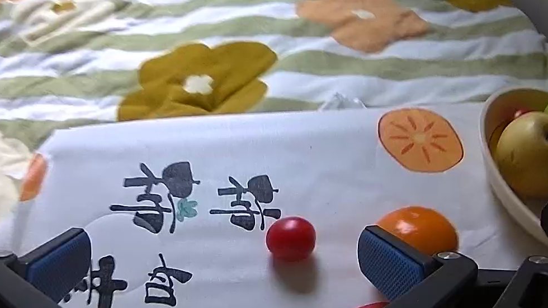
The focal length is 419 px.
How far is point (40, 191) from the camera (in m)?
0.327
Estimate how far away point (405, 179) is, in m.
0.317
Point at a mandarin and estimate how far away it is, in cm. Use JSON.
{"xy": [418, 229], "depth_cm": 23.3}
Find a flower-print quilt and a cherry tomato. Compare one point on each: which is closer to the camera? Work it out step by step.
Flower-print quilt: pixel (230, 28), depth ~ 82.8 cm
Cherry tomato: pixel (291, 238), depth ~ 26.6 cm
Compare the depths: 26.6 < 82.8
Closer: cherry tomato
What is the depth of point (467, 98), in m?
0.639
